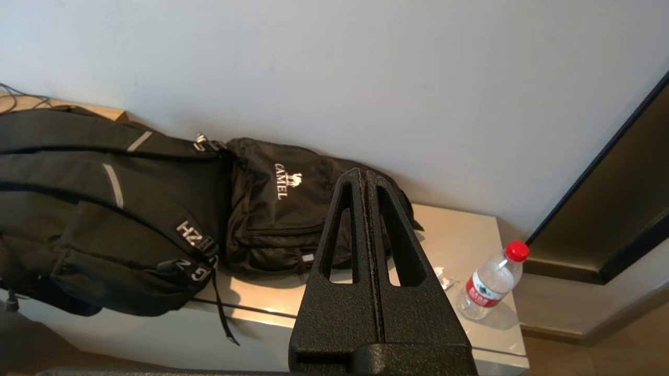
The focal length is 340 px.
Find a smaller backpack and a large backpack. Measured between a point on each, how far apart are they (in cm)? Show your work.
Smaller backpack: at (284, 176), depth ≈ 67.2 cm
Large backpack: at (115, 189), depth ≈ 48.6 cm
Gap across the image ≈ 21.9 cm
Depth gap = 67.2 - 48.6 = 18.6 cm
Total distance = √(gap across the image² + depth gap²) = √(21.9² + 18.6²) = 28.7 cm
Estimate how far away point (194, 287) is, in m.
0.515
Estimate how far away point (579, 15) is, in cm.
50.0
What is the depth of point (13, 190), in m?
0.464
